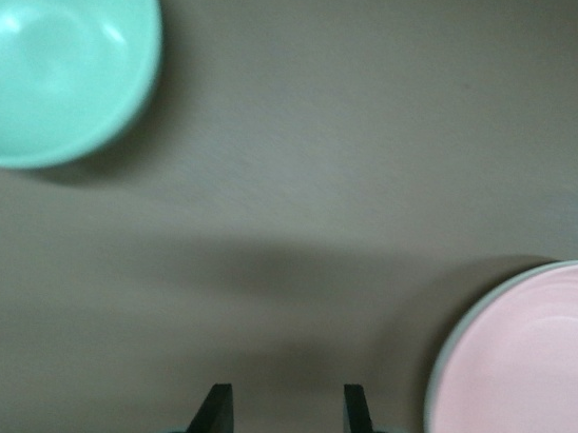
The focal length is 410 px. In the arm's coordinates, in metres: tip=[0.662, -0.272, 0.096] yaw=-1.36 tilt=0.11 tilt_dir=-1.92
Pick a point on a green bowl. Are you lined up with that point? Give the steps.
Green bowl: pixel (66, 63)
Going straight down, the gripper lands at: (281, 324)
Gap right in the image ≈ -0.114 m
Gap up in the image ≈ 0.159 m
Image right, in the arm's axes = (cos(yaw), sin(yaw)) = (cos(-1.36), sin(-1.36)) = (0.209, -0.978)
Image up, in the arm's axes = (-sin(yaw), cos(yaw)) = (0.978, 0.209)
Move = gap right × image right + gap up × image up = -0.114 × (0.209, -0.978) + 0.159 × (0.978, 0.209) = (0.132, 0.145) m
New position = tip + move = (0.662, -0.272) + (0.132, 0.145) = (0.794, -0.127) m
Length of the move = √(0.132² + 0.145²) = 0.196 m
Lined up (within 0.02 m)? 0.196 ≥ 0.02, so no
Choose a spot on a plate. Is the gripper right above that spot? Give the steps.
Plate: pixel (537, 385)
Going straight down, the gripper lands at: (281, 324)
Gap right in the image ≈ 0.174 m
Gap up in the image ≈ -0.051 m
Image right, in the arm's axes = (cos(yaw), sin(yaw)) = (cos(-1.36), sin(-1.36)) = (0.209, -0.978)
Image up, in the arm's axes = (-sin(yaw), cos(yaw)) = (0.978, 0.209)
Move = gap right × image right + gap up × image up = 0.174 × (0.209, -0.978) + (-0.051) × (0.978, 0.209) = (-0.014, -0.181) m
New position = tip + move = (0.662, -0.272) + (-0.014, -0.181) = (0.648, -0.453) m
Length of the move = √((-0.014)² + (-0.181)²) = 0.182 m
Lined up (within 0.02 m)? 0.182 ≥ 0.02, so no
